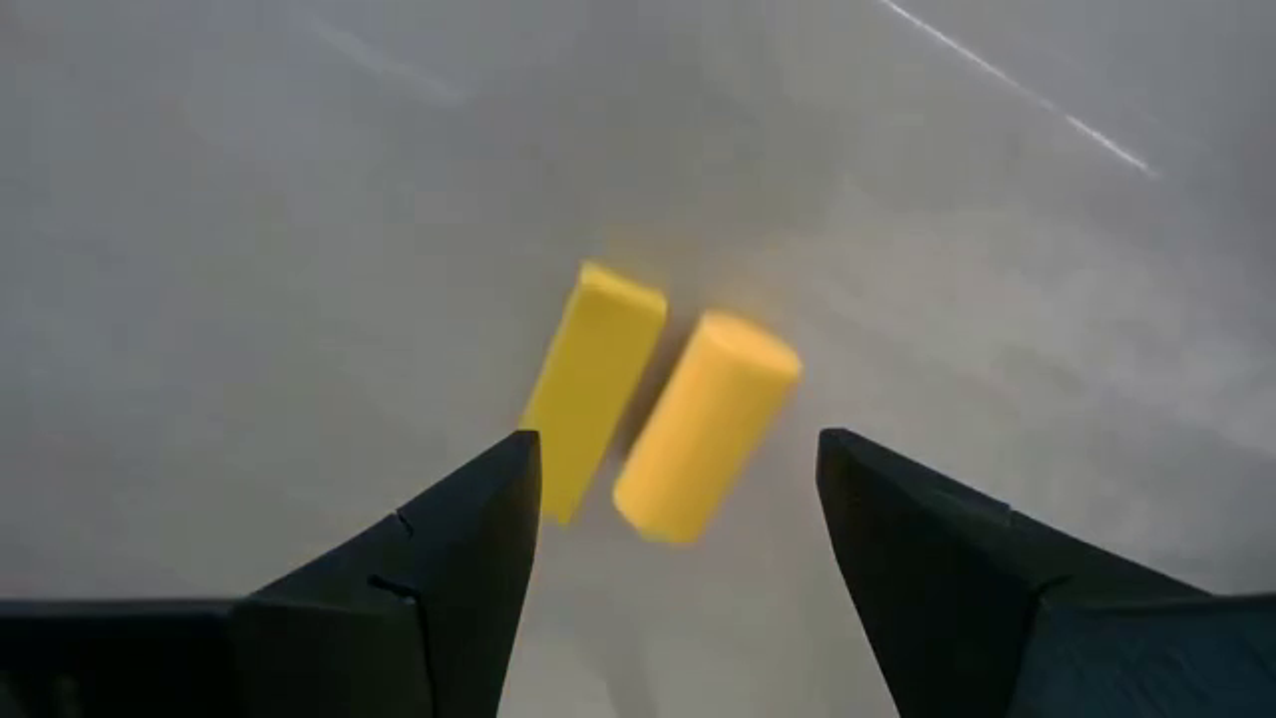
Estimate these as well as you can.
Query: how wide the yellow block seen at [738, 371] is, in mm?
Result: Around 28 mm across.
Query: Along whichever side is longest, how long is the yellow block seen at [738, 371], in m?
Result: around 0.064 m
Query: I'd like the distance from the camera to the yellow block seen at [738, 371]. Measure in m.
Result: Looks like 0.165 m.
